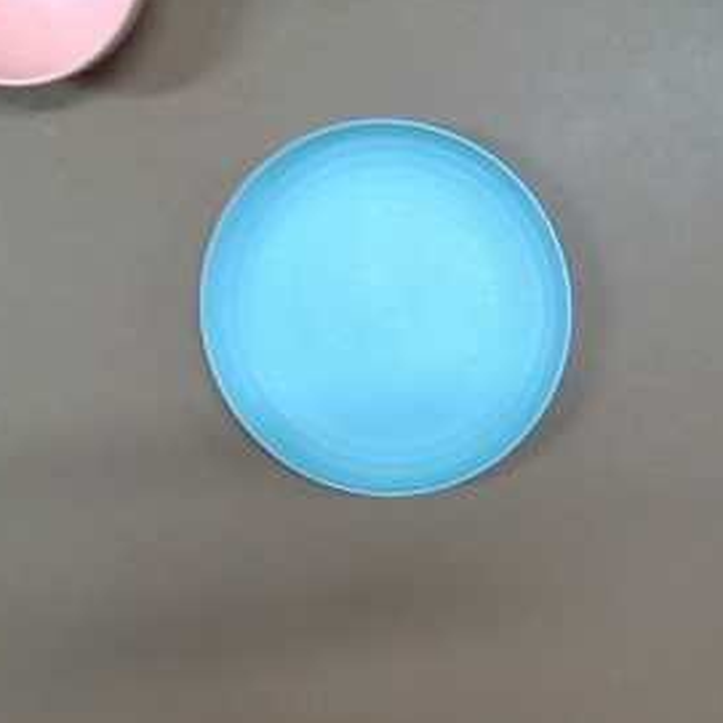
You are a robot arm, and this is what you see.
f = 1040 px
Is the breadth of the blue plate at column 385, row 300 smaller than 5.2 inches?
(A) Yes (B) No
B
